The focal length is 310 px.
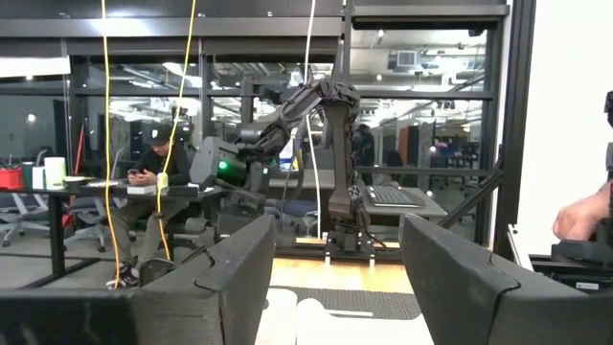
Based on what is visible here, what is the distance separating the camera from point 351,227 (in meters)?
0.774

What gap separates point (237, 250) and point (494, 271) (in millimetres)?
58

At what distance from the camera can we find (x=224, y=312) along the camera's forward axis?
0.063 m

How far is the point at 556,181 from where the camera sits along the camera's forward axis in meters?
0.762

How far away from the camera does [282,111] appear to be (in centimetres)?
53.4

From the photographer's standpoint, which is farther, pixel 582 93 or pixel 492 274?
pixel 582 93

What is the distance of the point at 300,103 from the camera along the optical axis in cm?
57.2

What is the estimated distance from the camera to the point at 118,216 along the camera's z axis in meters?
2.027

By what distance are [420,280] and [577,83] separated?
91.4cm

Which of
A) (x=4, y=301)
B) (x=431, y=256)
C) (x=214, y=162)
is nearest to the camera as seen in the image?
(x=4, y=301)

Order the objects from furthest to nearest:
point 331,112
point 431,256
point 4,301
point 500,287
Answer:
point 331,112 → point 431,256 → point 500,287 → point 4,301

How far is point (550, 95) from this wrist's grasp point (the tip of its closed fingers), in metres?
0.872

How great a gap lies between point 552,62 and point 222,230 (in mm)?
831

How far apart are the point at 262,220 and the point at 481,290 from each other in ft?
0.204

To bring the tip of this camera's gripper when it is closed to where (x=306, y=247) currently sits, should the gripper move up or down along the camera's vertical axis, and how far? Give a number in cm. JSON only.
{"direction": "down", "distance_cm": 17.7}

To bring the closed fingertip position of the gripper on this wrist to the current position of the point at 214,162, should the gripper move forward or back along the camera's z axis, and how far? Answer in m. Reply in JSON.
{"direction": "forward", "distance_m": 0.361}

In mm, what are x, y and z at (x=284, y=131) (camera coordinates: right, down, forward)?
(-42, -76, 533)

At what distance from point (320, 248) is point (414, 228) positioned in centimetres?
77.3

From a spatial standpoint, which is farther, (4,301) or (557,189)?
(557,189)

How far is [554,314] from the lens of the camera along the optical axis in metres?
0.045

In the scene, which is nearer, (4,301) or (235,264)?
(4,301)

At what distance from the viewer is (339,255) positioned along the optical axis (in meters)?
0.785

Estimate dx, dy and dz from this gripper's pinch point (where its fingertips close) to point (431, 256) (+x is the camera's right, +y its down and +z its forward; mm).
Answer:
(22, 2, -29)

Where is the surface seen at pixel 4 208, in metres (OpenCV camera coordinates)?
(-2.917, 0.310, 2.931)

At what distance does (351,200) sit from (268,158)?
0.283m

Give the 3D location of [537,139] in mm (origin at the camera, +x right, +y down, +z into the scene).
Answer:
(561, -90, 752)

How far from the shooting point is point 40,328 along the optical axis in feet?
0.117
